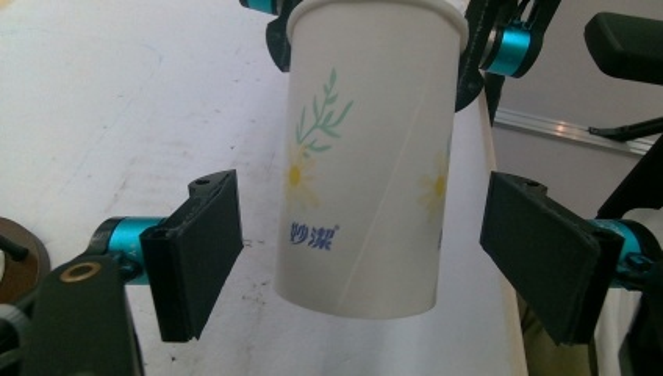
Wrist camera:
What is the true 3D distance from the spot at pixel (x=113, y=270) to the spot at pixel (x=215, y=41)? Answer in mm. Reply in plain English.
Around 338 mm.
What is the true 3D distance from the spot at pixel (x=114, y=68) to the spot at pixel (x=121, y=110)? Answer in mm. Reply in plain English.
Around 62 mm.
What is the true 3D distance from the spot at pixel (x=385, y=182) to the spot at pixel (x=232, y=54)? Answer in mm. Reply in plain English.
Around 301 mm.
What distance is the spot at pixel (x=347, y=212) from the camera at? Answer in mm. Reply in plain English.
Roughly 91 mm.
